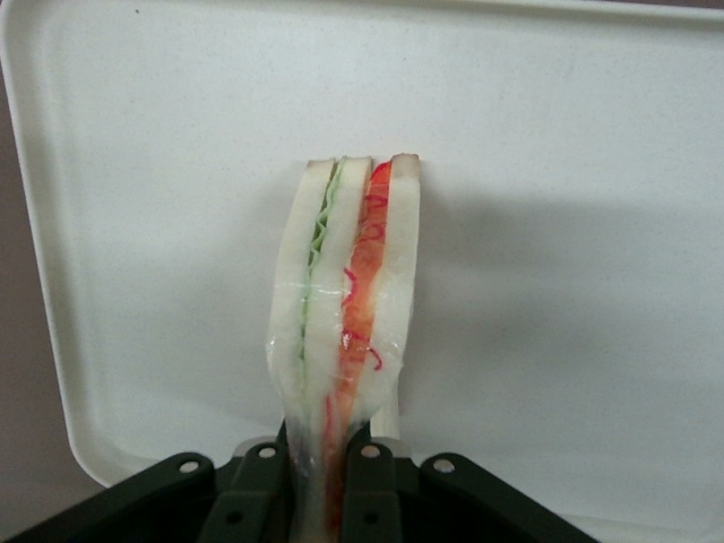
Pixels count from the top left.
Relative to the camera, pixel 561,261 sits at a depth of 20 centimetres.
The vector from pixel 561,261 to pixel 40,379 has a length of 29 centimetres.
The direct distance between pixel 352,200 and pixel 315,20 works out to 8 centimetres.
Pixel 543,136 appears at a camera distance of 18 centimetres.
Pixel 402,428 is at a depth of 24 centimetres.
